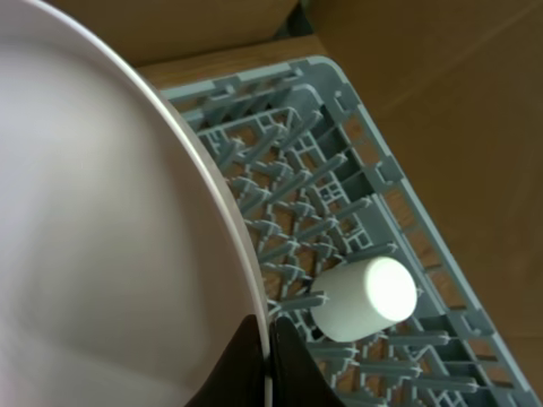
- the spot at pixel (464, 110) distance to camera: 46.9 centimetres.
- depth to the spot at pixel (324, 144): 47.3 centimetres.
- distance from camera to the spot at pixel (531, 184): 44.5 centimetres.
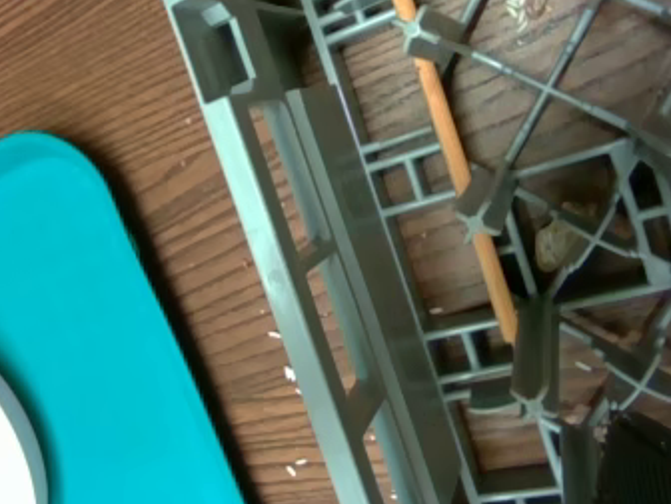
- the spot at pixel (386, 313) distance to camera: 23.9 centimetres.
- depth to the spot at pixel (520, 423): 27.7 centimetres.
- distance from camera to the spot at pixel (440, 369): 27.0 centimetres.
